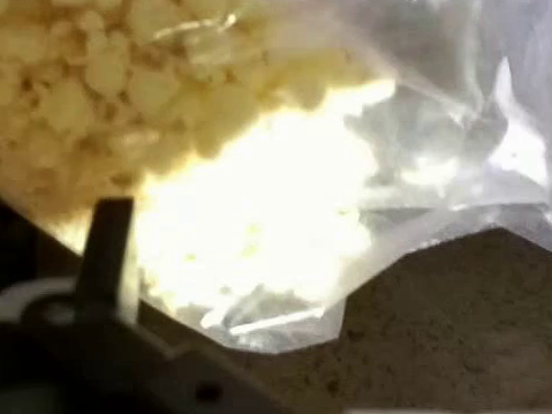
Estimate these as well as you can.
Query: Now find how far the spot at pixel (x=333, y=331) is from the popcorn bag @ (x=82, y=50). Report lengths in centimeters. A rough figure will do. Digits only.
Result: 14
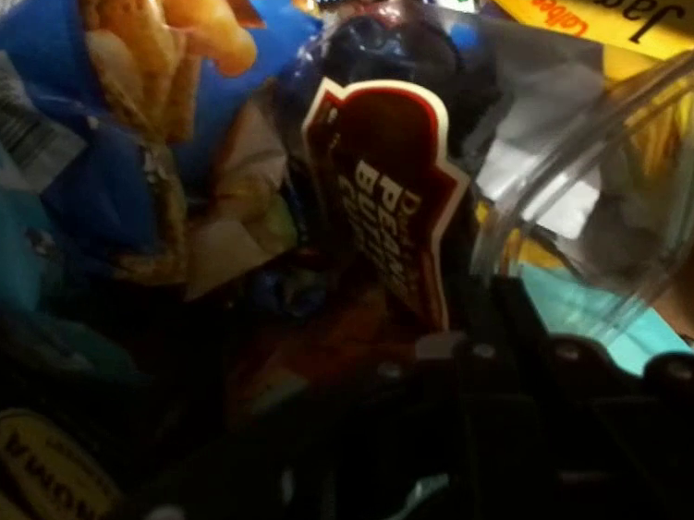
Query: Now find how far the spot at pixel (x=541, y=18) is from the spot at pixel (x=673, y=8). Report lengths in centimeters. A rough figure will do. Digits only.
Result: 5
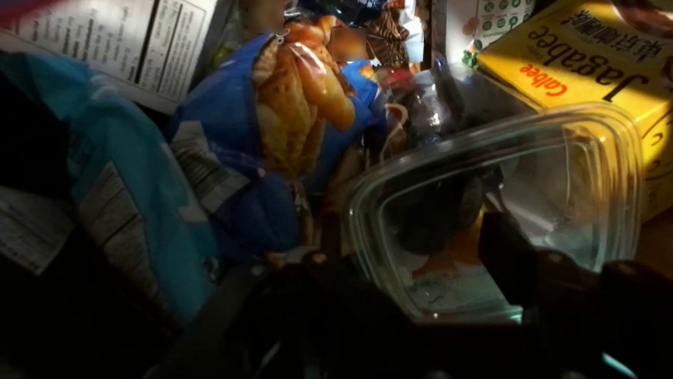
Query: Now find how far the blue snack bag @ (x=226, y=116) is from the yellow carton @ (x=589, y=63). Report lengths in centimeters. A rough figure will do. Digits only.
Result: 19
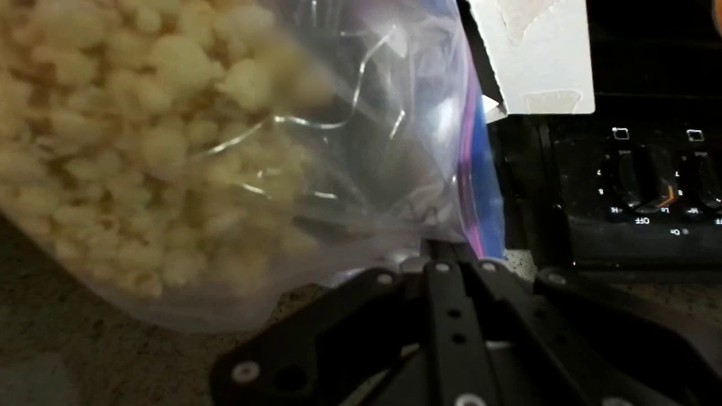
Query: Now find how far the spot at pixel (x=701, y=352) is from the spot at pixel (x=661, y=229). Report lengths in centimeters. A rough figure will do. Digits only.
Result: 32
